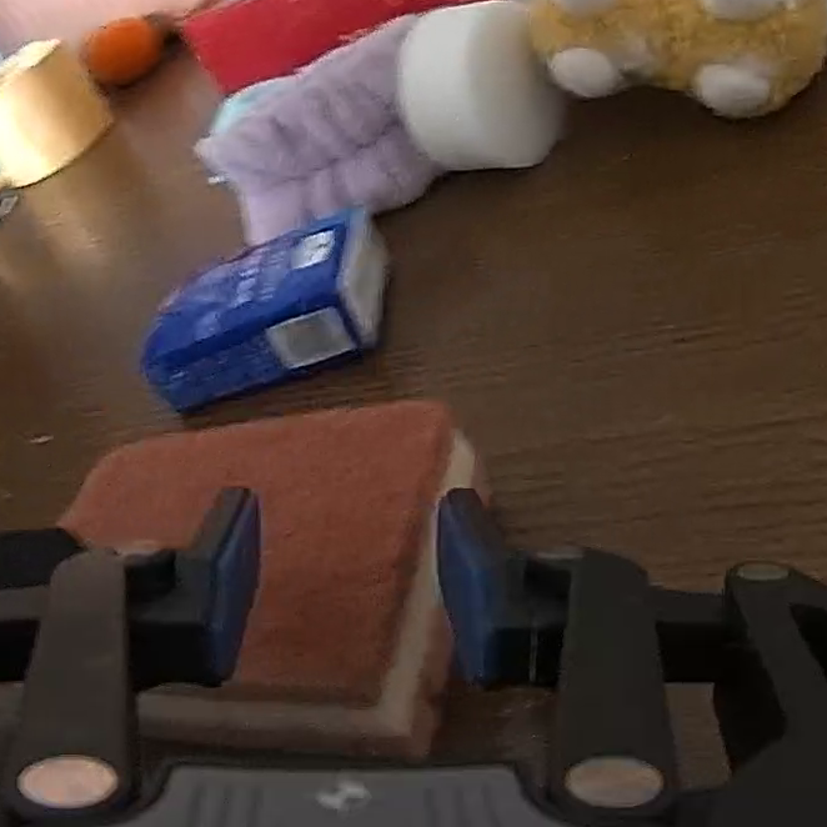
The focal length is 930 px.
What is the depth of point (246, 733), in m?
0.141
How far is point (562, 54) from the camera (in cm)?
29.1
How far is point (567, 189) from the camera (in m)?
0.300
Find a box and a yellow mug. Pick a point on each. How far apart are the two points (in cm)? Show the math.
Box: pixel (297, 305), depth ≈ 26.6 cm
Yellow mug: pixel (34, 114), depth ≈ 61.8 cm
Gap in the image plane ≈ 24.2 cm
Depth gap = 61.8 - 26.6 = 35.2 cm
Total distance = √(gap in the image plane² + depth gap²) = √(24.2² + 35.2²) = 42.7 cm
